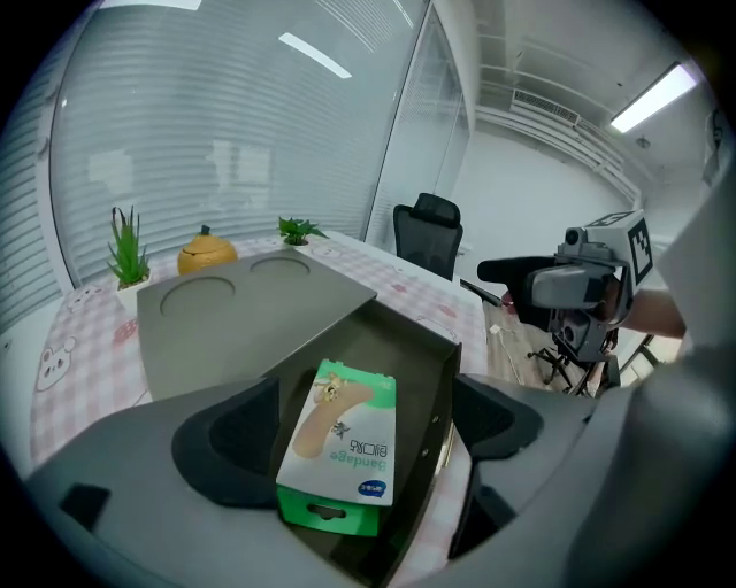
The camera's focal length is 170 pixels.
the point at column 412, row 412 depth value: 15 cm
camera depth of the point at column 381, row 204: 92 cm
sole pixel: Not in this picture
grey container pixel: column 242, row 316
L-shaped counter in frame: Nope
